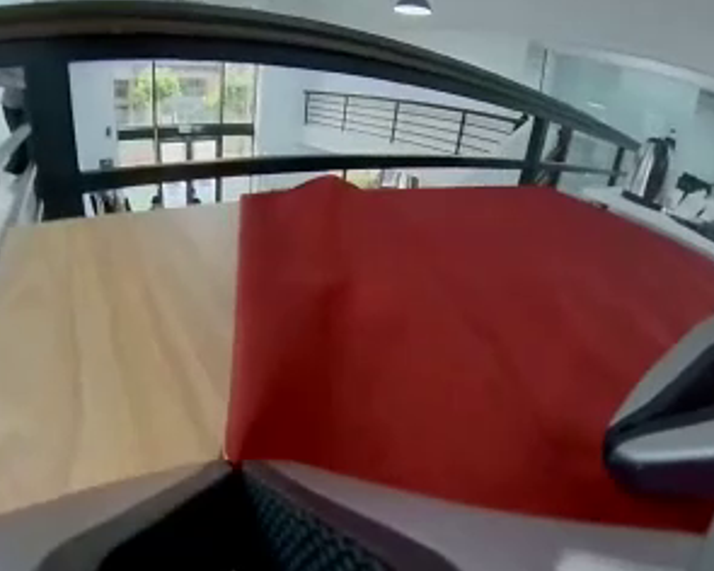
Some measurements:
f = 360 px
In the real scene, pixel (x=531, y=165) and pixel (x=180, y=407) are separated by 1.427 m, point to point.
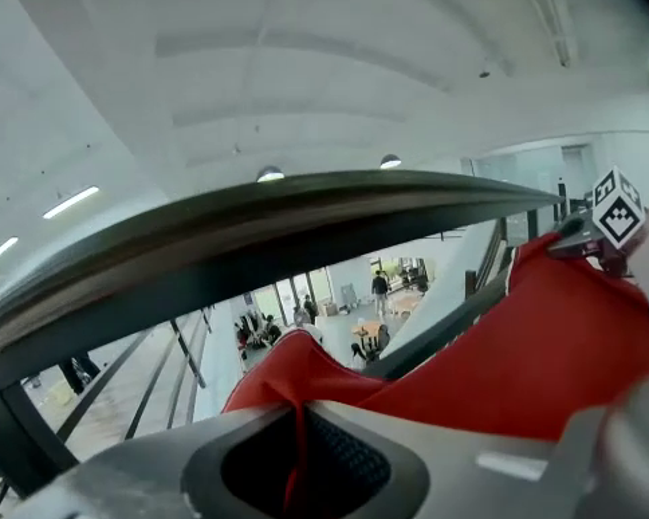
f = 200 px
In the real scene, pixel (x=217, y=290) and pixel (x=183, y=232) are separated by 0.046 m, point to point.
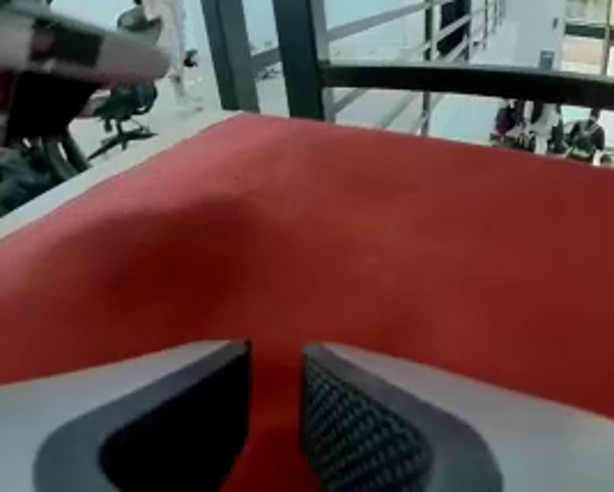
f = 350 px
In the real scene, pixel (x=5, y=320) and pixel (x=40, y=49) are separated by 0.157 m, point to point.
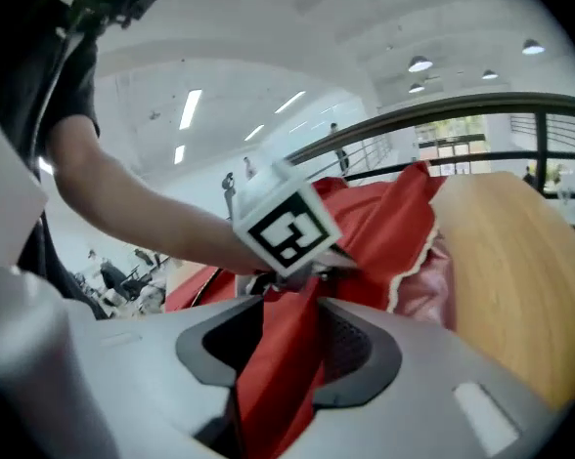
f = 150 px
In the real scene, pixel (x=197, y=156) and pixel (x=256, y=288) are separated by 6.918 m, point to point.
